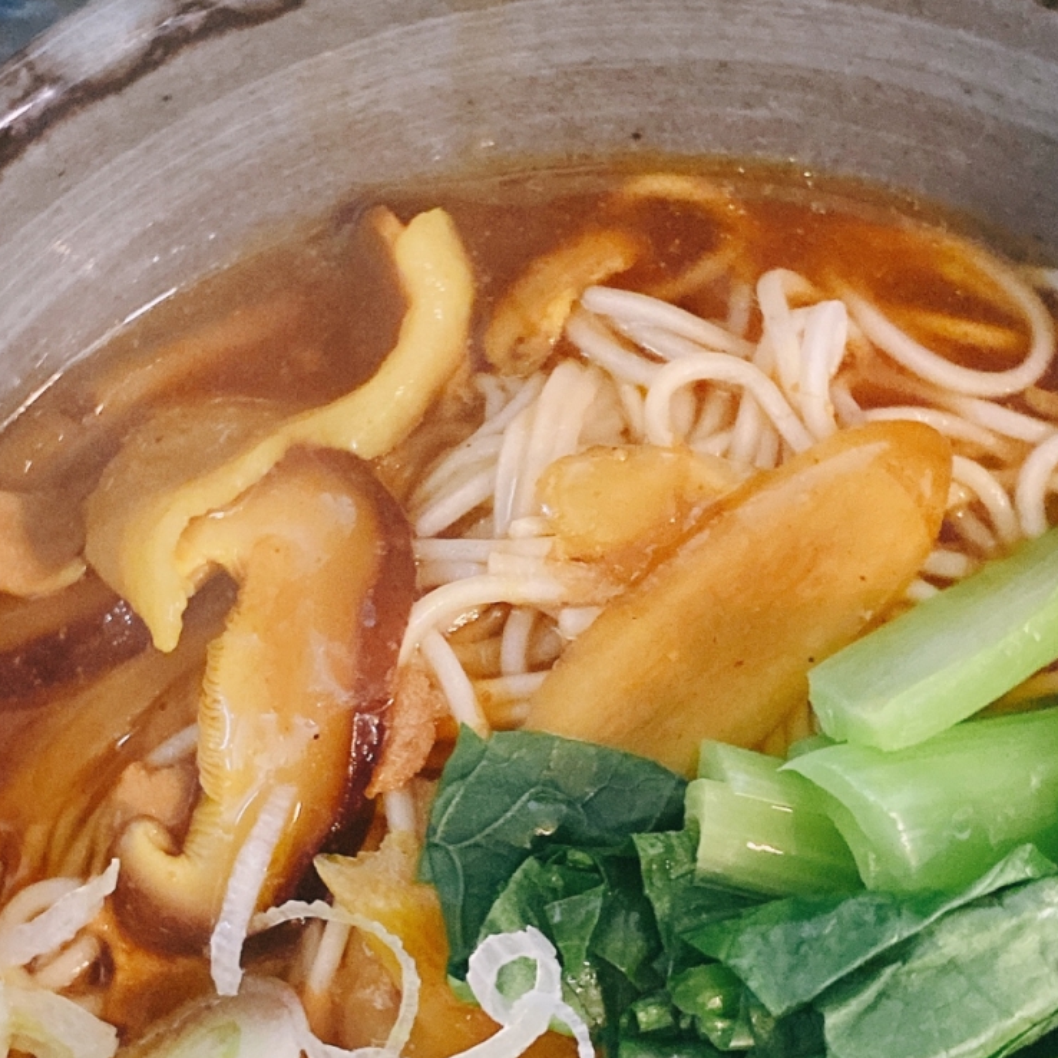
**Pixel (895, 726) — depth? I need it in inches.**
The picture puts pixel (895, 726) at a depth of 8.7in.

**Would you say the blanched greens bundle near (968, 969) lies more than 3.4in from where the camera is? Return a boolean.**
true

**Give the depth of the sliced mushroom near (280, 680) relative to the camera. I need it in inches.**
The sliced mushroom near (280, 680) is at a depth of 9.1in.

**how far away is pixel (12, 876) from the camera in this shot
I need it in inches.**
The estimated depth of pixel (12, 876) from the camera is 9.1in.

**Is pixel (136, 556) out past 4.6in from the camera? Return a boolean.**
true

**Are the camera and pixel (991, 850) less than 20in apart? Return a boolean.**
true

